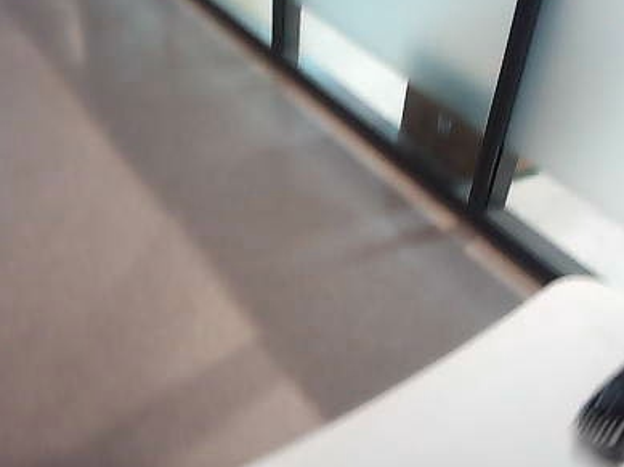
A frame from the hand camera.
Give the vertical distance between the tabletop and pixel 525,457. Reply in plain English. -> It's 0.0 centimetres up.
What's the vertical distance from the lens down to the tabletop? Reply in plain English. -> It's 43.4 centimetres up.
